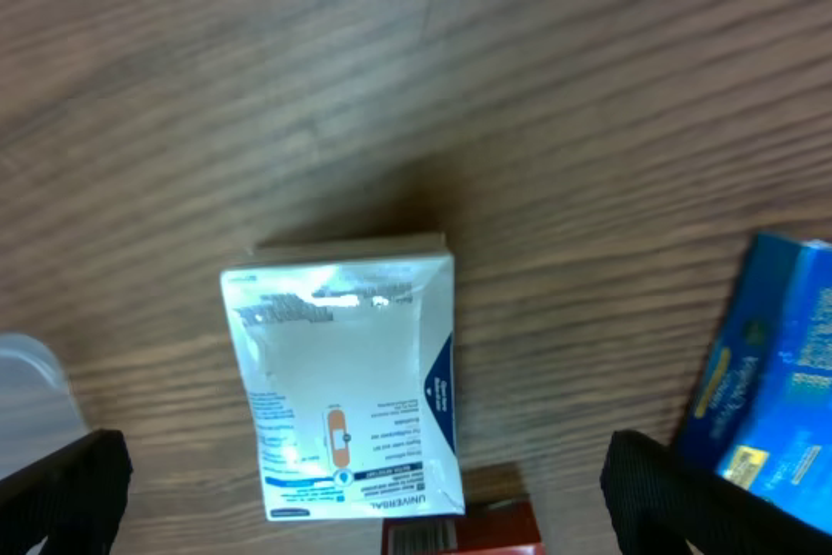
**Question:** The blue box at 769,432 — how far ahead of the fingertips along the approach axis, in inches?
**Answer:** 2.8in

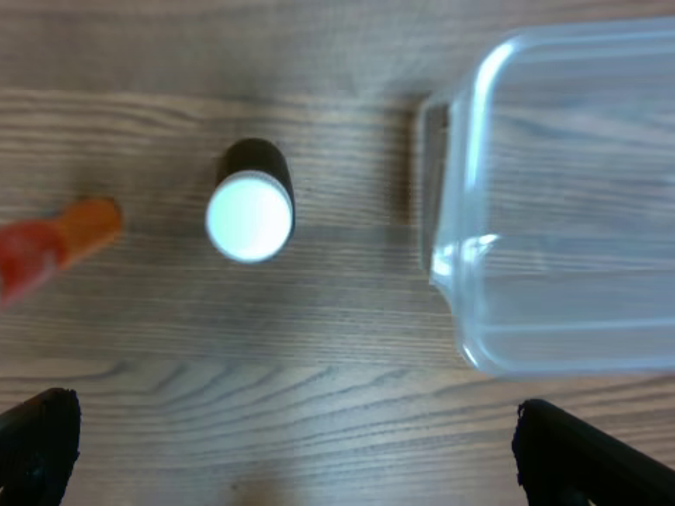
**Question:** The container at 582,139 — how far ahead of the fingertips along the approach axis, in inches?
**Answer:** 7.4in

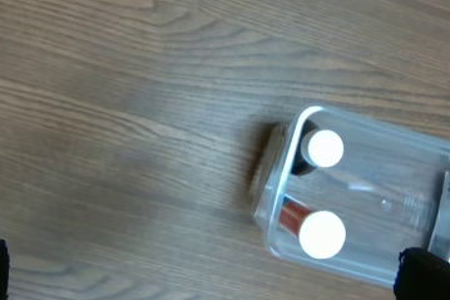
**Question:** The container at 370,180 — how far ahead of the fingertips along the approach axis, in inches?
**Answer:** 11.9in

